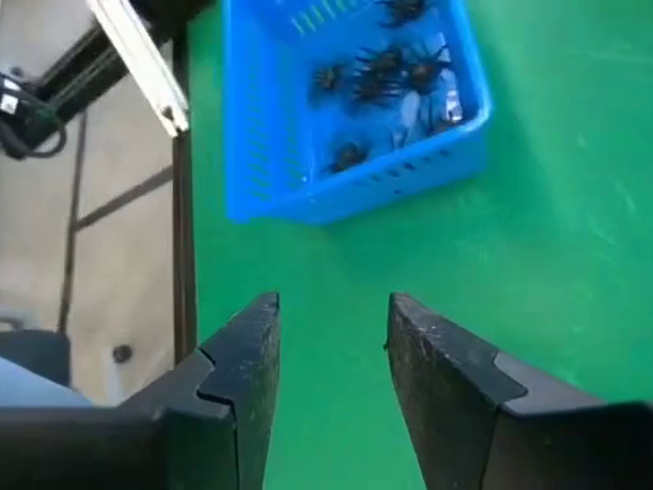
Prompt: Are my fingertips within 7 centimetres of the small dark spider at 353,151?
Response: Nope

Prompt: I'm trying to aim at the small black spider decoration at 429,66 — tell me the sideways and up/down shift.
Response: Right by 5.2 centimetres / up by 6.1 centimetres

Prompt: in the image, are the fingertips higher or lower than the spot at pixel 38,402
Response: Higher

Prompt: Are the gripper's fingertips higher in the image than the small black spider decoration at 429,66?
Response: Nope

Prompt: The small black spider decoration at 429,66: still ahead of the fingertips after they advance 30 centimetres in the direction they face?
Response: Nope

